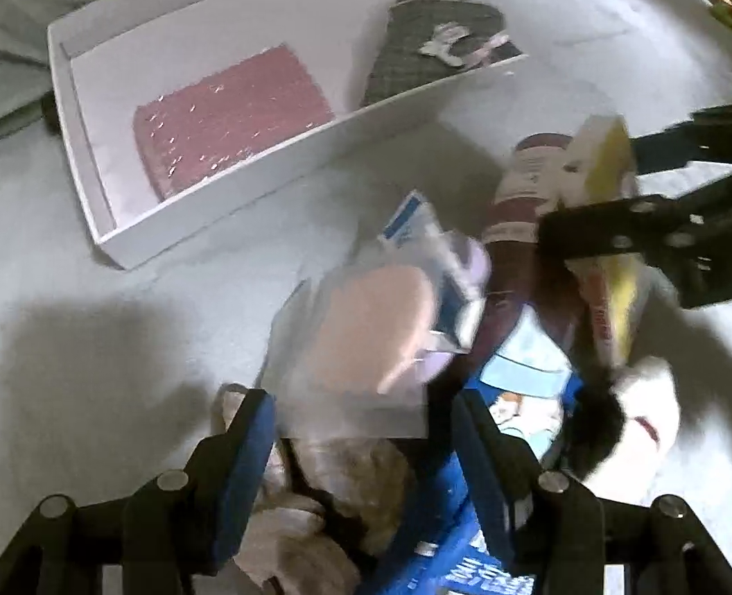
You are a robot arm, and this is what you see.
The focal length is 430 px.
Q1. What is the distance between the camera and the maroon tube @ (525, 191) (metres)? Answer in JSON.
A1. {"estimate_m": 0.171}

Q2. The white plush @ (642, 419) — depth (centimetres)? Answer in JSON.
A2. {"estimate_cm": 14.7}

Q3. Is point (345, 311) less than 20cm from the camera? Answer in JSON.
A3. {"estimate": true}

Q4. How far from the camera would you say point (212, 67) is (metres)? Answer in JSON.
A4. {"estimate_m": 0.231}

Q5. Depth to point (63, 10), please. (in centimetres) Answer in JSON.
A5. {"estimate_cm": 18.6}

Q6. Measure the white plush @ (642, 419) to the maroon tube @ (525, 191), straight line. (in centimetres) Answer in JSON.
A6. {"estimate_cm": 11.1}

